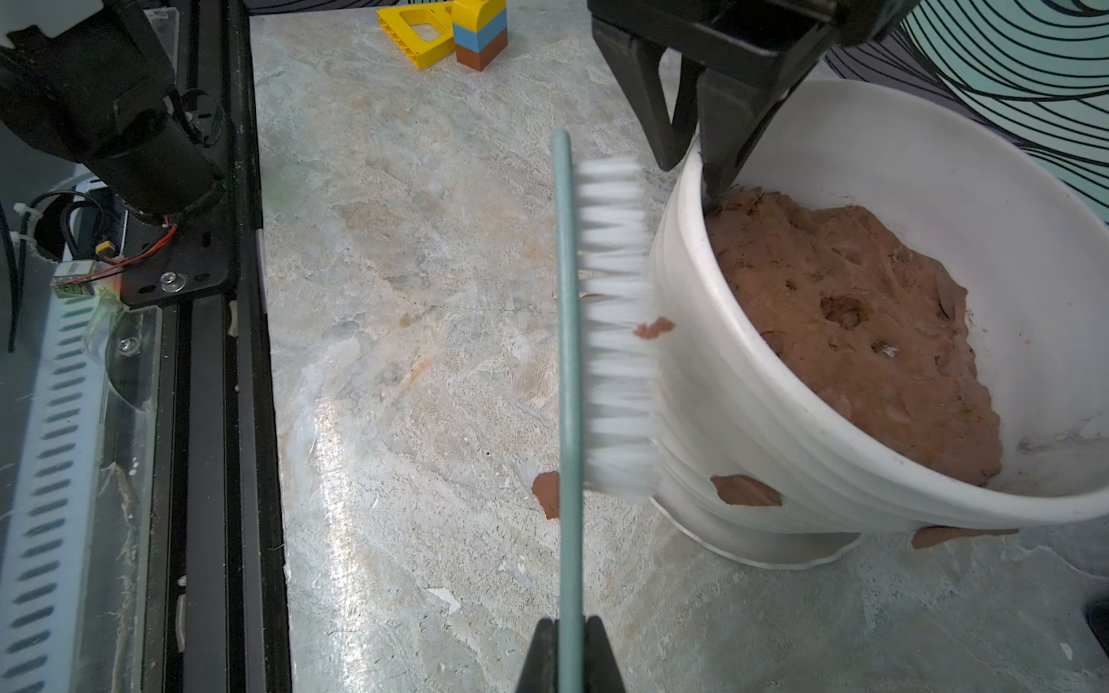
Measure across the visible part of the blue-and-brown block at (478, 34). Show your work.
True size: about 5.7 cm
Edge pixels: (454, 35), (507, 33)
Size in pixels = sqrt((507 - 454)^2 + (35 - 33)^2) = 53 px
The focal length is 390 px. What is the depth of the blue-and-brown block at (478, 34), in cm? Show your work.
Distance = focal length * true size / size in pixels = 390 * 5.7 / 53 = 41.9 cm
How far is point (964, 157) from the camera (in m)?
0.195
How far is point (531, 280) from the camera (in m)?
0.320
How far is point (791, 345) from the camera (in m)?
0.168
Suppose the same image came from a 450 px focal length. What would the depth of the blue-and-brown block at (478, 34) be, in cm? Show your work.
Distance = focal length * true size / size in pixels = 450 * 5.7 / 53 = 48.4 cm
